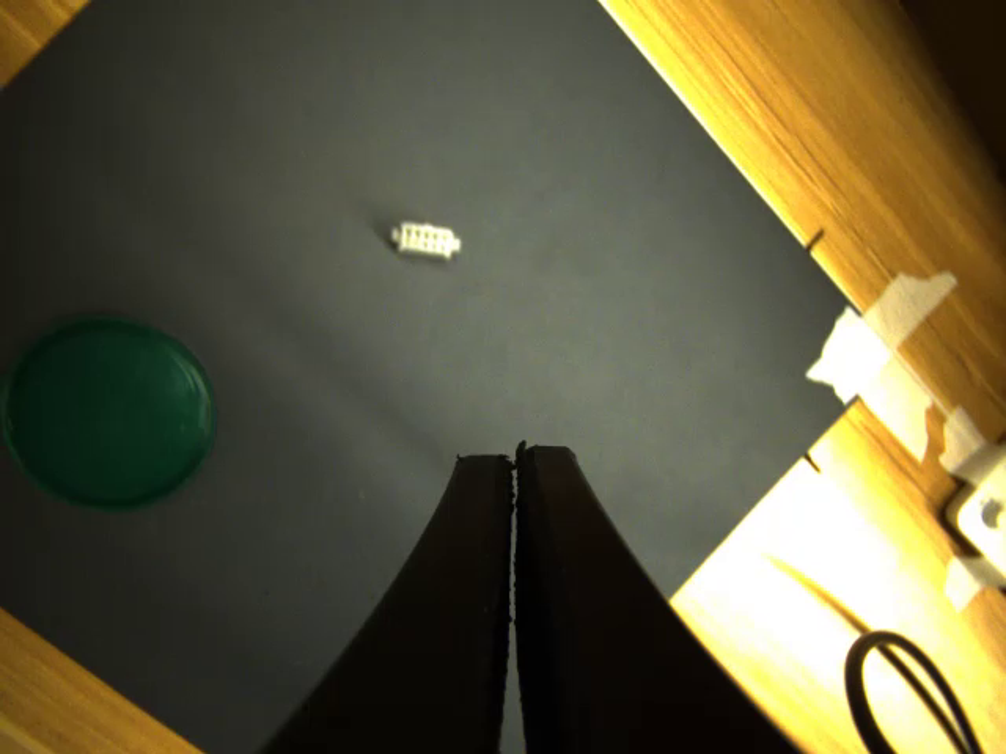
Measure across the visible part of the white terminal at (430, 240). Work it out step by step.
Actual span ≈ 2.7 cm
Opposite edges: (391, 235), (459, 244)
Span in the image = √((459 − 391)² + (244 − 235)²) = 69 px
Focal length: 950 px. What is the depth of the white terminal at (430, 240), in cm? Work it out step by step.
Distance = focal length × actual span ÷ span in the image = 950 × 2.7 ÷ 69 = 37.2 cm
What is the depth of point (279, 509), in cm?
38.6
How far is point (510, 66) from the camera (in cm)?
38.0
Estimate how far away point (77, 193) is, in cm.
35.8
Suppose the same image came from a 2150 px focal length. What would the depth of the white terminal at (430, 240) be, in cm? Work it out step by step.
Distance = focal length × actual span ÷ span in the image = 2150 × 2.7 ÷ 69 = 84.1 cm
